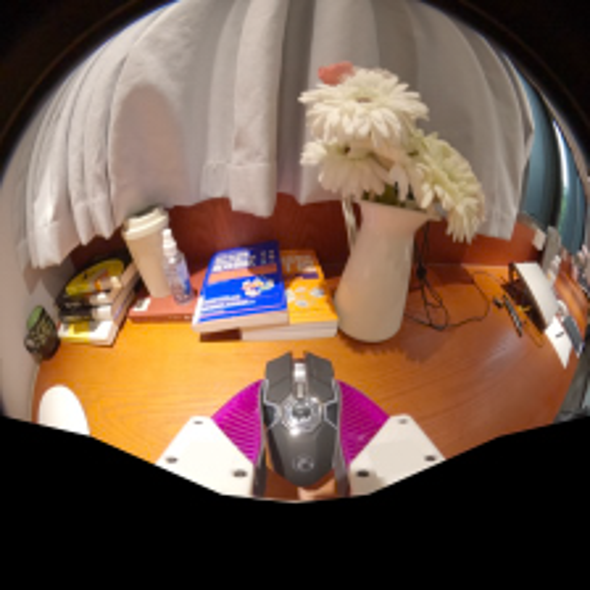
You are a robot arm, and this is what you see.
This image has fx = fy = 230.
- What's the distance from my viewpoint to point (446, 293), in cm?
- Approximately 46.3 cm
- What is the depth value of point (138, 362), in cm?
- Approximately 30.3 cm
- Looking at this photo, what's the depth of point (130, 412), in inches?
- Approximately 9.1 in
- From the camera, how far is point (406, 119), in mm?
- Approximately 128 mm
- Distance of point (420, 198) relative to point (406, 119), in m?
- Approximately 0.077 m
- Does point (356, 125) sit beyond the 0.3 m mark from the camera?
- No
